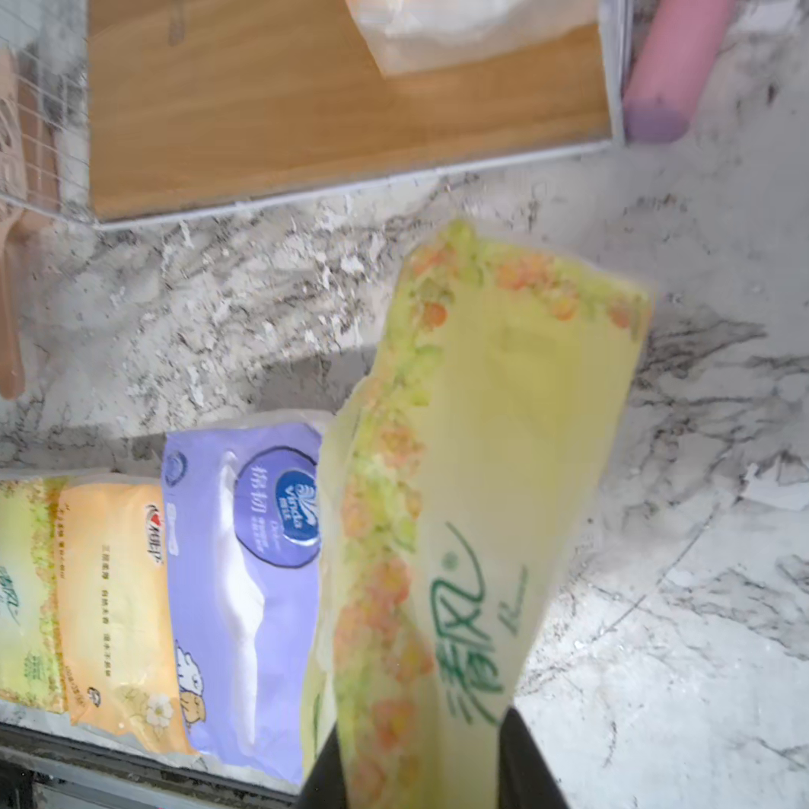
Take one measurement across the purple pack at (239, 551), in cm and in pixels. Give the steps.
True span ≈ 13.3 cm
Edge pixels: (237, 764), (241, 428)
Apparent span = √((241 - 237)² + (764 - 428)²) = 336 px
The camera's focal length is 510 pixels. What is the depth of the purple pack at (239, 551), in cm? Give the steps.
Distance = focal length × true span / apparent span = 510 × 13.3 / 336 = 20.2 cm
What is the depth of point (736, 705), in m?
0.20
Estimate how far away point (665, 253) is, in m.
0.20
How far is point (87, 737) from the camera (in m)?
0.35
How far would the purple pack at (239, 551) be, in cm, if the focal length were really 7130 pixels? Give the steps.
Distance = focal length × true span / apparent span = 7130 × 13.3 / 336 = 282.2 cm
